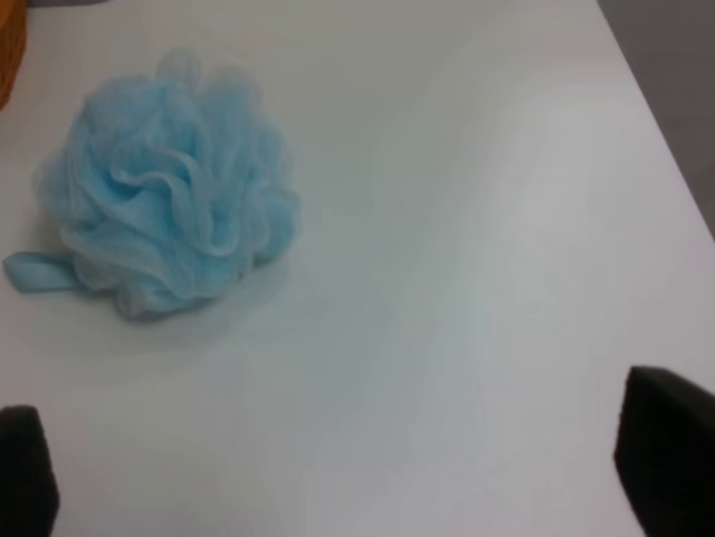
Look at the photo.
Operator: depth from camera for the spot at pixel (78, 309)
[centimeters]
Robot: It's roughly 29.4 centimeters from the lens.
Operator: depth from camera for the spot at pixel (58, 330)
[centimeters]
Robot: It's roughly 29.1 centimeters from the lens.
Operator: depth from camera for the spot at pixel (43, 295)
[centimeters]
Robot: It's roughly 29.3 centimeters from the lens.
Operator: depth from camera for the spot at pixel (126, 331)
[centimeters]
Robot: It's roughly 29.4 centimeters from the lens.
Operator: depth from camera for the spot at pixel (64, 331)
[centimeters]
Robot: It's roughly 29.1 centimeters from the lens.
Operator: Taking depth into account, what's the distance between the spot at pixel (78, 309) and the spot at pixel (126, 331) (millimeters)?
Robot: About 23 millimeters, straight-line.
